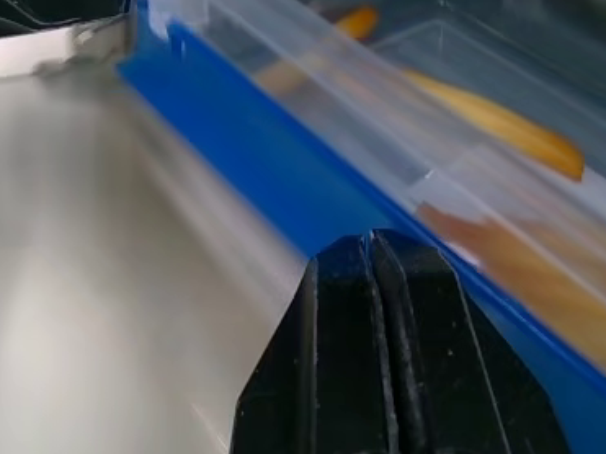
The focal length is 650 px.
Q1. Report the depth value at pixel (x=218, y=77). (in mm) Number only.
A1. 136

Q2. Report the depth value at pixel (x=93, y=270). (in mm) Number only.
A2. 191

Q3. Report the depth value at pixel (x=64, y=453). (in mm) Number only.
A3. 150

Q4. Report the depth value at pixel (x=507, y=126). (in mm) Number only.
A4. 172

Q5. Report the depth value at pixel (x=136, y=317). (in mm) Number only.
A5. 180

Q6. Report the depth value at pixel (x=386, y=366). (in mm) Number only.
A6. 65

